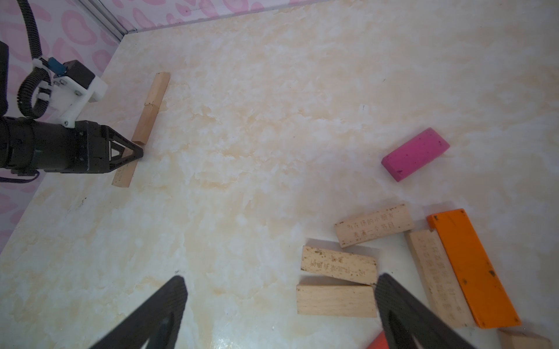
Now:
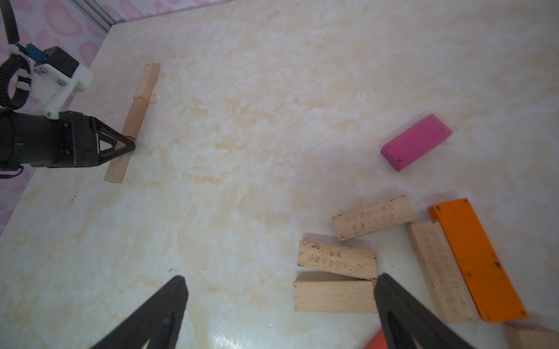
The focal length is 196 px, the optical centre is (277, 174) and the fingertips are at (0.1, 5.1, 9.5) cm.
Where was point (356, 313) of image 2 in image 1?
[357, 317]
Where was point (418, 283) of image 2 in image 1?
[417, 289]
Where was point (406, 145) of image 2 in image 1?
[406, 157]
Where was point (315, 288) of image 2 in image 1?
[317, 292]
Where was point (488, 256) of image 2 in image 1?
[483, 265]
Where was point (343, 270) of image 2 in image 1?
[344, 275]
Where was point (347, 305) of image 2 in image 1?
[348, 309]
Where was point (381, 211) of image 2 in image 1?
[381, 219]
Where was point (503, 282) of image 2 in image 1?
[497, 290]
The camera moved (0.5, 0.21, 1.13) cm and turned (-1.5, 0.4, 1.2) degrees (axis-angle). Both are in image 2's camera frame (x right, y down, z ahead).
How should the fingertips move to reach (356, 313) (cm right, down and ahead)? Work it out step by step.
Same point in image 1: (357, 317)
Lens distortion: small
With the camera's turn undone = (357, 317) rotated by (1.5, -0.4, -1.2) degrees = (357, 307)
Disparity in y = 307 - 313 = -6 px, too small to triangulate
Depth ≈ 17.8 cm
Right of the camera ≈ 7.2 cm
Down from the camera ≈ 11.7 cm
Offset = (right, down, depth) - fingertips = (7.2, 11.7, 17.8) - (0.1, 5.1, 9.5) = (7.1, 6.6, 8.3) cm
If I closed now, would that point be between the fingertips? no
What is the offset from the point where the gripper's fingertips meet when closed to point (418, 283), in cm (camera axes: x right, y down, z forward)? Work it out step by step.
Same point in image 1: (417, 289)
Lens distortion: small
With the camera's turn undone = (417, 289) rotated by (1.5, -0.4, -1.2) degrees = (415, 279)
Disparity in y = 279 - 283 = -4 px, too small to triangulate
Depth ≈ 18.2 cm
Right of the camera ≈ 13.2 cm
Down from the camera ≈ 9.4 cm
Offset = (right, down, depth) - fingertips = (13.2, 9.4, 18.2) - (0.1, 5.1, 9.5) = (13.1, 4.3, 8.7) cm
If I closed now, would that point be between the fingertips? no
